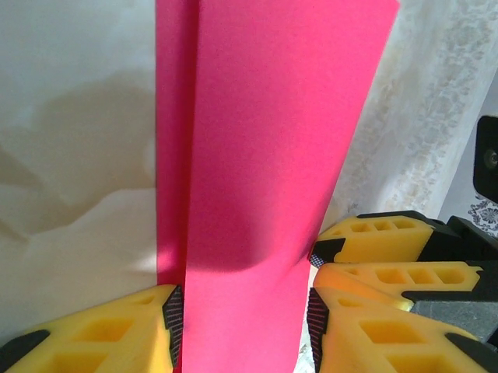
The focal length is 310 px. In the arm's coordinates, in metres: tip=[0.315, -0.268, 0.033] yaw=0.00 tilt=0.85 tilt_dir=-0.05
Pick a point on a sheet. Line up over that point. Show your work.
Sheet: pixel (264, 155)
Going straight down, the gripper lands at: (214, 277)
Error right in the picture ≈ 0.023 m
Error up in the picture ≈ 0.038 m
Picture right, in the arm's axes = (cos(yaw), sin(yaw)) = (cos(0.00), sin(0.00)) = (1.000, 0.000)
Picture up, in the arm's axes = (-sin(yaw), cos(yaw)) = (0.000, 1.000)
Move = error right × picture right + error up × picture up = 0.023 × (1.000, 0.000) + 0.038 × (0.000, 1.000) = (0.023, 0.038) m
Goal = tip + move = (0.315, -0.268) + (0.023, 0.038) = (0.338, -0.230) m
Distance to move = √(0.023² + 0.038²) = 0.044 m
Already lined up (within 0.02 m)? 0.044 ≥ 0.02, so no
